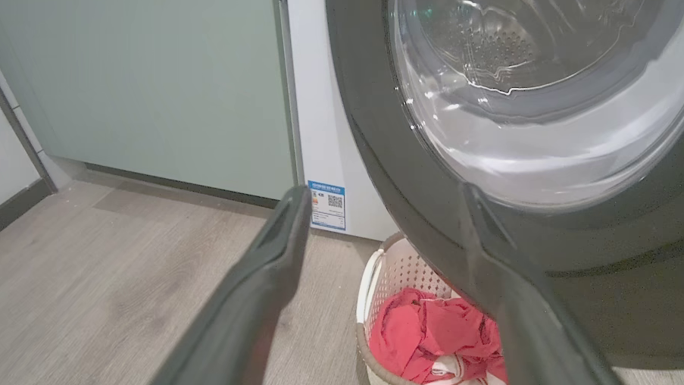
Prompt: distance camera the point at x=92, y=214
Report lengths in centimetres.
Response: 89.8

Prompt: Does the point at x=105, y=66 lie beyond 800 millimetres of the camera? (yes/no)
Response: no

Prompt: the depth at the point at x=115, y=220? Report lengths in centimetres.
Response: 88.2

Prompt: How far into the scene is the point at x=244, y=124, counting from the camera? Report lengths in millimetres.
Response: 638

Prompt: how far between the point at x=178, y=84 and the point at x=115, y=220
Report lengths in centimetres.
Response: 41.3

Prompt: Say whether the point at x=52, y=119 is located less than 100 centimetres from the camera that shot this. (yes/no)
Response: yes

